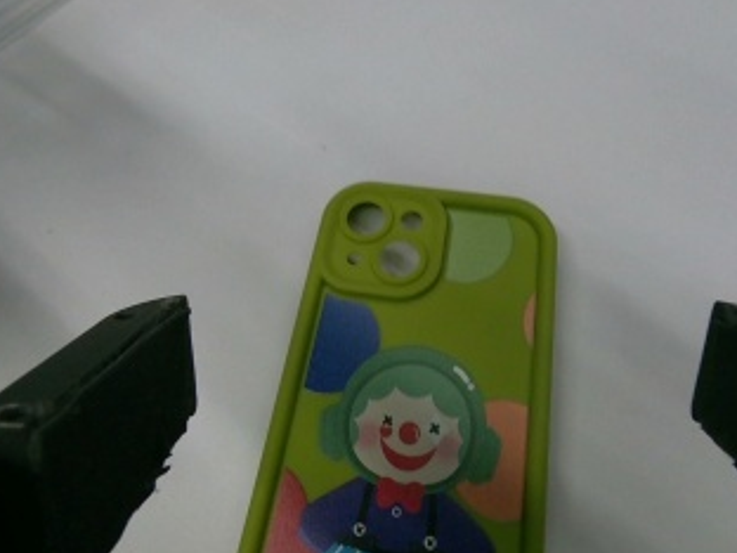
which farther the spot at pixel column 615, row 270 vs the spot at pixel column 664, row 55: the spot at pixel column 664, row 55
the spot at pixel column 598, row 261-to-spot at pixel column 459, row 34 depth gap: 5.0 cm
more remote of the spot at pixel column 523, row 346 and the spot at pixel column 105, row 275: the spot at pixel column 105, row 275
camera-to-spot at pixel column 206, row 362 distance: 16.7 cm
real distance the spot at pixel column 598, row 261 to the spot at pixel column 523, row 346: 4.4 cm
